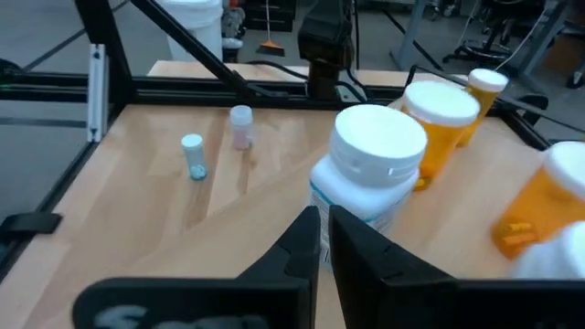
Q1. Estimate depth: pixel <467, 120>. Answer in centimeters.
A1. Roughly 17.2 cm.

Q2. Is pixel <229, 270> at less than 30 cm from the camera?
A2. Yes

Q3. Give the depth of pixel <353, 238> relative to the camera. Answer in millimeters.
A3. Looks like 77 mm.

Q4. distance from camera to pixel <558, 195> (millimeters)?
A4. Somewhere near 144 mm.

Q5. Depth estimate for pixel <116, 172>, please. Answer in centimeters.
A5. 40.7 cm, roughly.

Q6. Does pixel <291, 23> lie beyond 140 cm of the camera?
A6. Yes

